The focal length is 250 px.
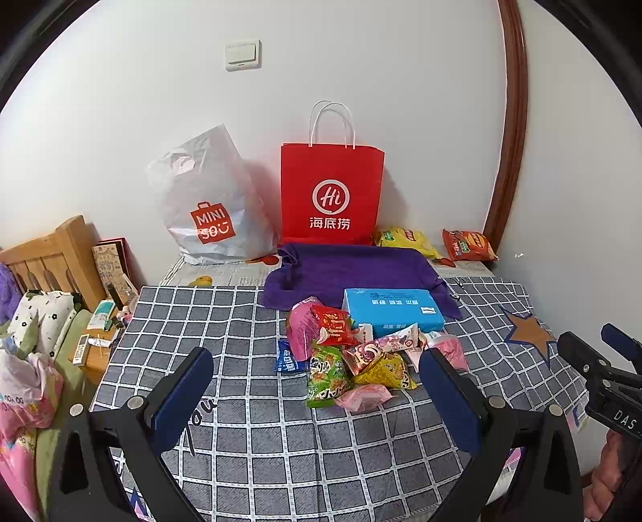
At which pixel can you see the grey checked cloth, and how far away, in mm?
[240,321], 406 mm

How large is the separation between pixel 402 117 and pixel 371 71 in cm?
15.0

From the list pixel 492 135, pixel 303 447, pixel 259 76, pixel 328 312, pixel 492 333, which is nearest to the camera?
pixel 303 447

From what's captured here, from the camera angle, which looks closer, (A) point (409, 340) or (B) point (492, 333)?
(A) point (409, 340)

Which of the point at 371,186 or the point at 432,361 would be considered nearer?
the point at 432,361

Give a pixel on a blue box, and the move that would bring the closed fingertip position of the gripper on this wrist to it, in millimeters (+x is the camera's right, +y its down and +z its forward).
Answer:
[391,310], offset (113, 14, 230)

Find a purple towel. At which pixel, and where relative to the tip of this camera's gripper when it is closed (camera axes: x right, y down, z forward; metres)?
(353, 269), offset (0.086, -0.056, 0.430)

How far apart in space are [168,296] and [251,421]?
0.310 meters

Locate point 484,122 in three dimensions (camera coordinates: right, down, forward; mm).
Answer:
(507, -473, 501)

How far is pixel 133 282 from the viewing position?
0.750 metres

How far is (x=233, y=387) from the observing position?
11.65 inches

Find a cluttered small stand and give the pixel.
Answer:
[96,341]

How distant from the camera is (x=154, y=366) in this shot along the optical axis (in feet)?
0.977

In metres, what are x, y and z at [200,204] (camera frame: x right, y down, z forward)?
(-0.253, -0.162, 0.478)

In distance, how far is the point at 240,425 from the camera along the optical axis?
0.252m

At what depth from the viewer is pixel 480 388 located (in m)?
0.285

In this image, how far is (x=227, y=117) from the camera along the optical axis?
492 mm

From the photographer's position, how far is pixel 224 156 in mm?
428

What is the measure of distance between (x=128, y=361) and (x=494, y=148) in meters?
1.058

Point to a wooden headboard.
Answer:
(52, 256)

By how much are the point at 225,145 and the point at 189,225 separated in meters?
0.202

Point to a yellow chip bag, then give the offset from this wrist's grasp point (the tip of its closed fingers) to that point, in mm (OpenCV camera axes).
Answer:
[405,239], offset (242, -142, 503)

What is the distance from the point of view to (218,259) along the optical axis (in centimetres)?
56.7
